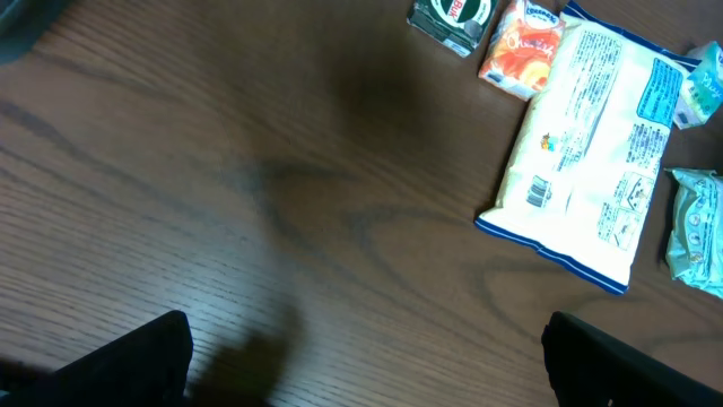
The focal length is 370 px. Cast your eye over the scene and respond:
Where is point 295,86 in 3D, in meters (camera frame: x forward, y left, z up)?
(0.282, 0.053, 0.091)

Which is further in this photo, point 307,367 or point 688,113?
point 688,113

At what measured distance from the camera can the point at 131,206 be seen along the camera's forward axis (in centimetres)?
24.9

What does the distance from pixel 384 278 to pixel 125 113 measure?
222 mm

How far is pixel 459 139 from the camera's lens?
0.315 meters

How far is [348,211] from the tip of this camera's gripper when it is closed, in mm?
194

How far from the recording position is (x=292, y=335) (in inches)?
10.65

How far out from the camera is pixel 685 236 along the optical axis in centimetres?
34.9

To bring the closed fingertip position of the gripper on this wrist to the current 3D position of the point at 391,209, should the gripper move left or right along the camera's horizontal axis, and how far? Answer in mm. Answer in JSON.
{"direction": "right", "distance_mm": 23}

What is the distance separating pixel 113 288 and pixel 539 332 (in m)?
0.339

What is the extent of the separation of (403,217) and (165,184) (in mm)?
178

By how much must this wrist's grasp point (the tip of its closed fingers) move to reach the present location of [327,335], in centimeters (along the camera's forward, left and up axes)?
(18.2, 2.7, -6.5)

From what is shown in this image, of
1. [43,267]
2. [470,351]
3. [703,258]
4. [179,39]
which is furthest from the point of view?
[703,258]

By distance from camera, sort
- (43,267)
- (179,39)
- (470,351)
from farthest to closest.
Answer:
(470,351), (179,39), (43,267)

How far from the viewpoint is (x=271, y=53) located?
0.916 ft

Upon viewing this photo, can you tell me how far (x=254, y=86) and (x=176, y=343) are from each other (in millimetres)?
223

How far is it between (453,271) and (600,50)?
0.226 metres

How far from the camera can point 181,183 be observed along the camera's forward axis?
25.8cm

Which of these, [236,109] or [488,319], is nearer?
[236,109]

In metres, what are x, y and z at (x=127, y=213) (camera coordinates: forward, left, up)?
(0.248, 0.161, -0.006)

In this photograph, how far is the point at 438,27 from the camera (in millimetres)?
296

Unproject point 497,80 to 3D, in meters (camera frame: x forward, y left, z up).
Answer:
(0.314, -0.115, 0.106)

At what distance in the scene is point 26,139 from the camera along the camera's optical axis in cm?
23.6

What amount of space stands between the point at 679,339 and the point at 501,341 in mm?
205

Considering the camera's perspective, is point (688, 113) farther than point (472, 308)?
Yes

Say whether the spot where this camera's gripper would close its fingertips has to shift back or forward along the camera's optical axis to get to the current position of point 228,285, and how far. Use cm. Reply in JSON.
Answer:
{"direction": "forward", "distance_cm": 16.6}

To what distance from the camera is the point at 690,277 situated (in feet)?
1.169
